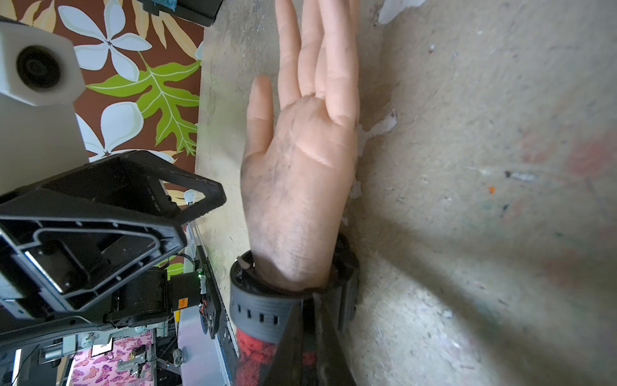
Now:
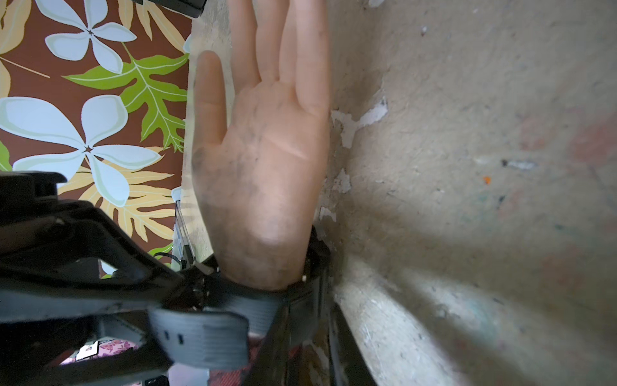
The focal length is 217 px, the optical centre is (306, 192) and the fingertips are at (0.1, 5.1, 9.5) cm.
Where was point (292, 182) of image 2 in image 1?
[316, 188]
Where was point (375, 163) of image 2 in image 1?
[385, 171]
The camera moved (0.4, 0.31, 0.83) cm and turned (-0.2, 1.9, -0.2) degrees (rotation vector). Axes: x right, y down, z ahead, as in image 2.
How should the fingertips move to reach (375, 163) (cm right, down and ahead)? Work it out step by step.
In image 1: (385, 171)
Lens distortion: small
Without the rotation = (385, 171) rotated by (0.2, -1.9, 0.2) degrees = (377, 171)
Disparity in y = 171 - 163 = 8 px, too small to triangulate
Depth: about 11.4 cm
Right of the camera = (x - centre x) * depth / focal length = (375 - 306) * 11.4 / 217 = 3.6 cm
Down from the camera = (y - centre y) * depth / focal length = (163 - 192) * 11.4 / 217 = -1.5 cm
From the fingertips = (right, down, depth) - fingertips = (3.6, -1.5, 11.4) - (0.1, 5.1, 9.5) = (3.5, -6.6, 1.9) cm
Between the fingers? no
